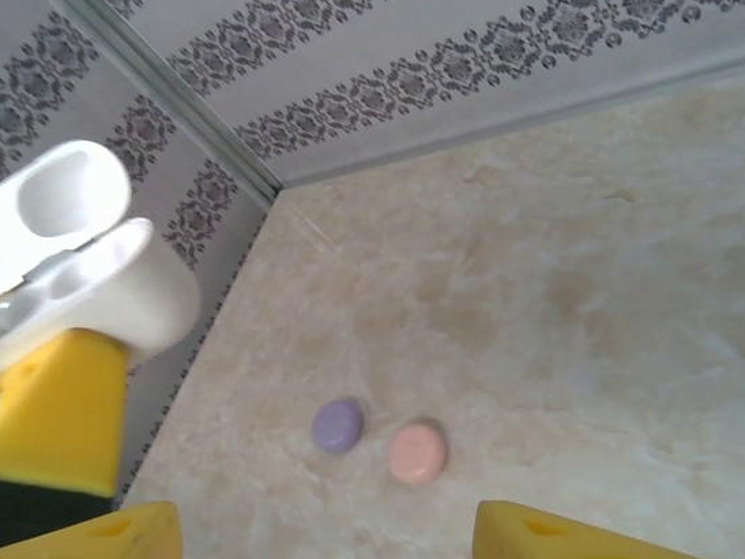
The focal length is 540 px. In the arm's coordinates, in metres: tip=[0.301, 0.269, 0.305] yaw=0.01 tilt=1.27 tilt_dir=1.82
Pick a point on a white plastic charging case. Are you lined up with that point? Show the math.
White plastic charging case: pixel (116, 284)
Where the gripper would land, going straight down: below the image
Offset right in the image: about -0.030 m
Offset up in the image: about 0.051 m
Image right, in the arm's axes = (cos(yaw), sin(yaw)) = (cos(0.01), sin(0.01)) = (1.000, 0.010)
Image up, in the arm's axes = (-sin(yaw), cos(yaw)) = (-0.010, 1.000)
Move = offset right * image right + offset up * image up = -0.030 * (1.000, 0.010) + 0.051 * (-0.010, 1.000) = (-0.031, 0.051) m
Goal = tip + move = (0.301, 0.269) + (-0.031, 0.051) = (0.270, 0.320) m
Length of the move = sqrt((-0.031)^2 + 0.051^2) = 0.060 m
Lined up (within 0.02 m)? 0.060 >= 0.02, so no
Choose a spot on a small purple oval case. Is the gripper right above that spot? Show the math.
Small purple oval case: pixel (338, 424)
Where the gripper would land, going straight down: below the image
Offset right in the image: about -0.193 m
Offset up in the image: about 0.226 m
Image right, in the arm's axes = (cos(yaw), sin(yaw)) = (cos(0.01), sin(0.01)) = (1.000, 0.010)
Image up, in the arm's axes = (-sin(yaw), cos(yaw)) = (-0.010, 1.000)
Move = offset right * image right + offset up * image up = -0.193 * (1.000, 0.010) + 0.226 * (-0.010, 1.000) = (-0.195, 0.224) m
Goal = tip + move = (0.301, 0.269) + (-0.195, 0.224) = (0.106, 0.493) m
Length of the move = sqrt((-0.195)^2 + 0.224^2) = 0.297 m
Lined up (within 0.02 m)? 0.297 >= 0.02, so no
